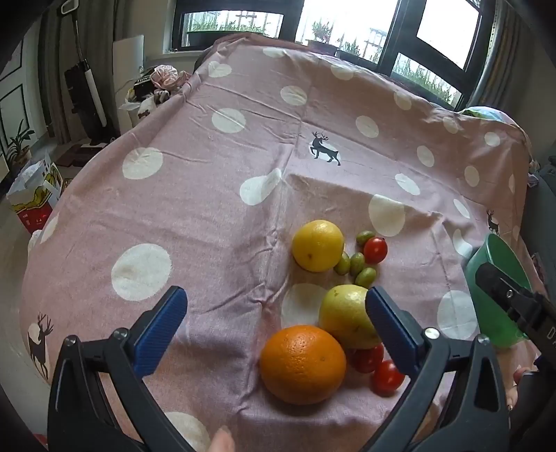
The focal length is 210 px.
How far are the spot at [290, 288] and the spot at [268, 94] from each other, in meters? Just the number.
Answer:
0.401
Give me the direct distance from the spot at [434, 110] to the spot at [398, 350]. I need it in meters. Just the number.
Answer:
0.752
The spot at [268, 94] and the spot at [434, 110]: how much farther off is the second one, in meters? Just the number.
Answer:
0.077
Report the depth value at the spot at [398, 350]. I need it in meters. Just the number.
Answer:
0.066
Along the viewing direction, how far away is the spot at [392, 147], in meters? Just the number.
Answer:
0.456
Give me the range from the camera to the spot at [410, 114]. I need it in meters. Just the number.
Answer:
0.468
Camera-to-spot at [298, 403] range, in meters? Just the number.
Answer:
0.111
